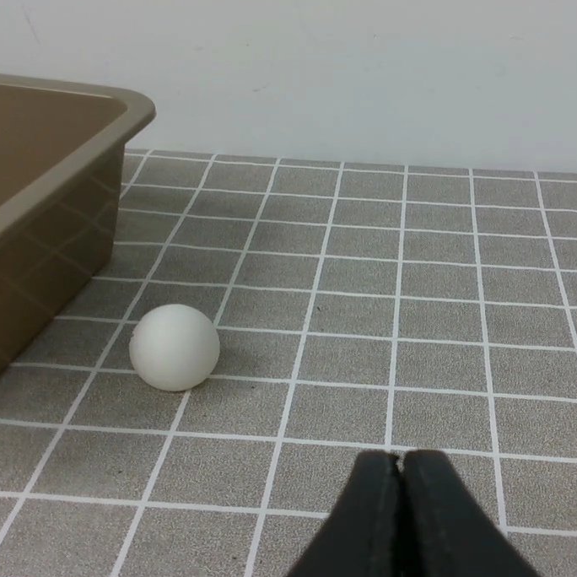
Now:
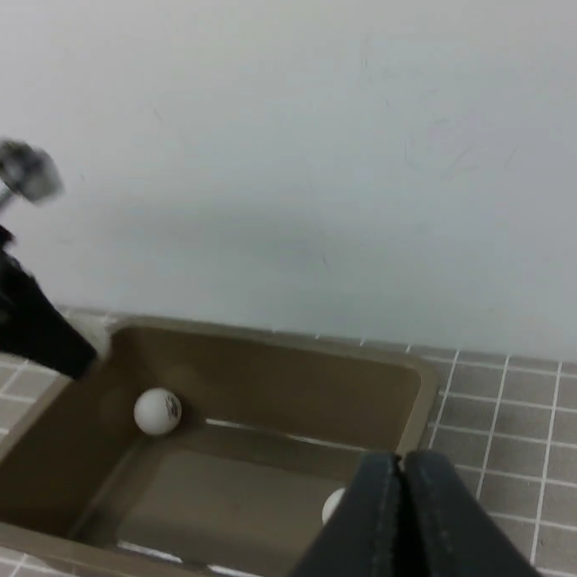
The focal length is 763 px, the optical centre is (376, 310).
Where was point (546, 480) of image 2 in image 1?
[325, 256]
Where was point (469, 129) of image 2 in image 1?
out of view
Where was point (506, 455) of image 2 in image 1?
[276, 237]
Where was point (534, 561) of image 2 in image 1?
[307, 328]
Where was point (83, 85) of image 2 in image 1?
out of view
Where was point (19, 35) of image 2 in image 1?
out of view
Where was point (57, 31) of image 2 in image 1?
out of view
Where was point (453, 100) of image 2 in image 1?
out of view
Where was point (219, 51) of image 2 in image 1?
out of view
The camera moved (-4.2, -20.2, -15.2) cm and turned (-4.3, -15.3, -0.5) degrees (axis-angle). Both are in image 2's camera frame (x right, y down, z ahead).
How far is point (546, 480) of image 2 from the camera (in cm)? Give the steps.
In image 1: (325, 256)
Lens distortion: small
Corrected for the turn = (325, 256) rotated by (4.3, 15.3, 0.5) degrees = (532, 197)
Parallax in y = 197 - 480 = -283 px
Pixels from centre = 197 - 310 = -113 px
Depth = (focal length * move down - pixels from centre * move ahead) / parallax = (763 * (-20.2) - (-113) * (-15.2)) / (-283) = (-15412.6 - 1717.6) / (-283) = -17130.2 / (-283) = 60.5 cm
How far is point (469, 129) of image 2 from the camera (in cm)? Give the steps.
In image 1: out of view, so can't triangulate
Depth by eye ≈ 56.4 cm
